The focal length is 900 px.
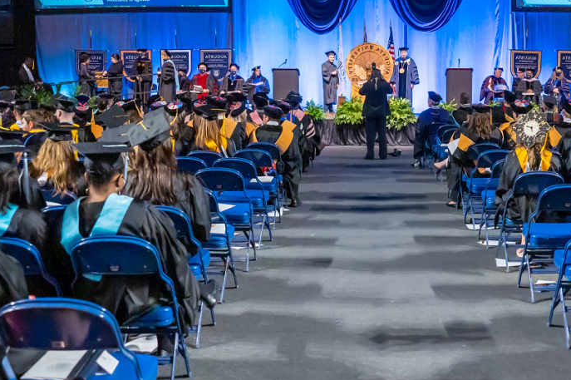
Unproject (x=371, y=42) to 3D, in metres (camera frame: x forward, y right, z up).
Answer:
(20.47, 1.95, 3.36)

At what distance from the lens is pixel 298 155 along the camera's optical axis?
37.1ft

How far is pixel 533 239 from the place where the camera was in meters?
6.56

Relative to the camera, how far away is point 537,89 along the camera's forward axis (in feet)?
47.9

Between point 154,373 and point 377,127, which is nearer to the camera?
point 154,373

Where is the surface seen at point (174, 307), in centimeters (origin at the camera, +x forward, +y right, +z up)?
(444, -53, -57)

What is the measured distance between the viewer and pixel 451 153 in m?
10.2

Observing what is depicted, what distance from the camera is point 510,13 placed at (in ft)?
64.5

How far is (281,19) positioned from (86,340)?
17.7m

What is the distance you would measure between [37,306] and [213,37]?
17.6m

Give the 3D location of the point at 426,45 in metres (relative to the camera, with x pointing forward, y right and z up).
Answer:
(20.42, 3.23, 3.31)

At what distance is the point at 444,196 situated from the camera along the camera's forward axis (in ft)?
39.0

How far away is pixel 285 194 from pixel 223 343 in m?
5.85

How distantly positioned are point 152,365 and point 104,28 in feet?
59.0

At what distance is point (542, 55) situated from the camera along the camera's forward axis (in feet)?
64.9

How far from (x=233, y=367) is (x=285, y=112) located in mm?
7406

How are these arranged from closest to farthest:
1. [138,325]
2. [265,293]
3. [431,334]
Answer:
1. [138,325]
2. [431,334]
3. [265,293]

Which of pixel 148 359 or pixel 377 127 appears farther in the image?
pixel 377 127

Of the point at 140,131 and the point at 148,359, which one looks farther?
the point at 140,131

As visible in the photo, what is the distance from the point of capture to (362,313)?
20.8ft

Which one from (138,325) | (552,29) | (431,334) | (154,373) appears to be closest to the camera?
(154,373)

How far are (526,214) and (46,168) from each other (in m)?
3.93

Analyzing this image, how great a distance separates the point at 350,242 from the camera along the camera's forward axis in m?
8.97
